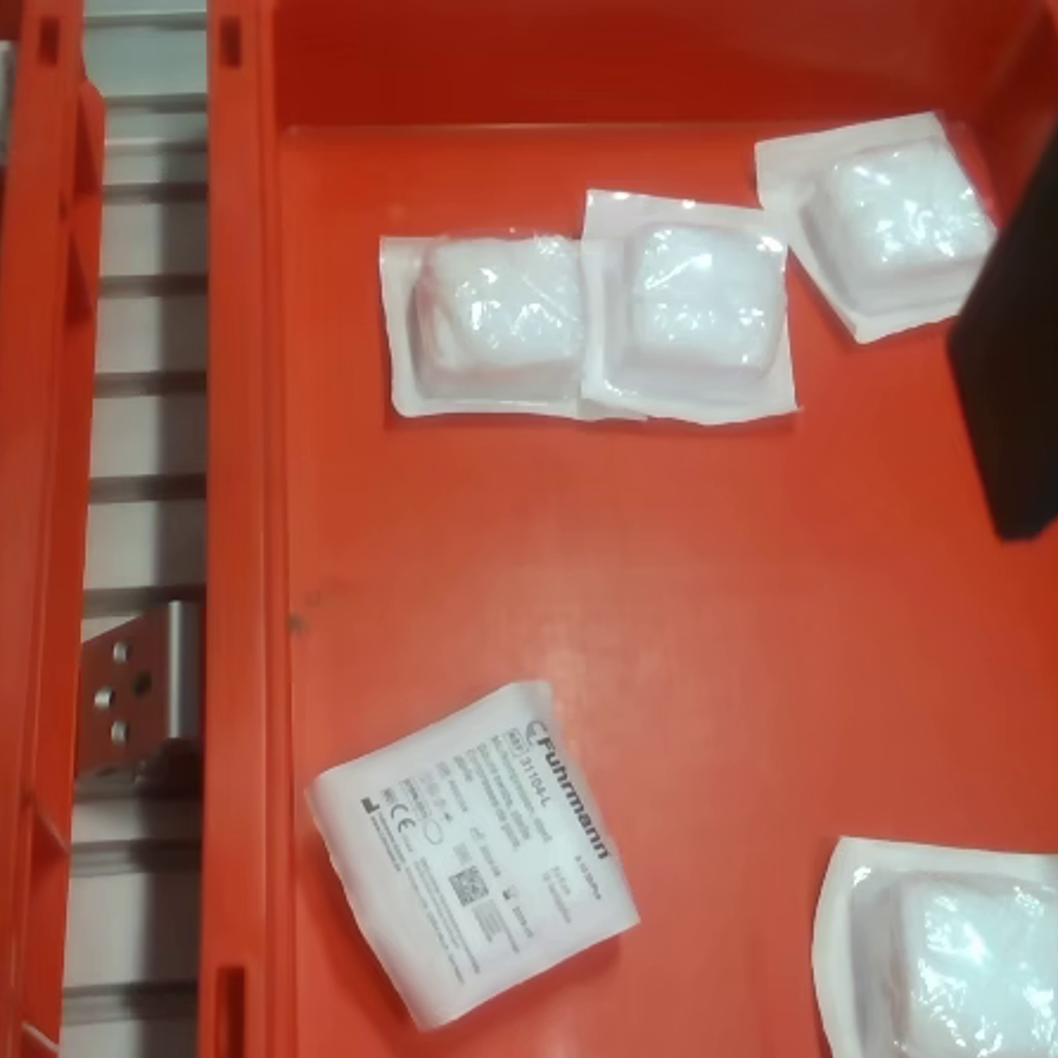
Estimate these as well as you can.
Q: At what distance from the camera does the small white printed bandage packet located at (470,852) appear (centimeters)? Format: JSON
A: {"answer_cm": 38.4}
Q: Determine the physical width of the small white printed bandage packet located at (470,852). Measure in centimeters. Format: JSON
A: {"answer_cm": 7.1}
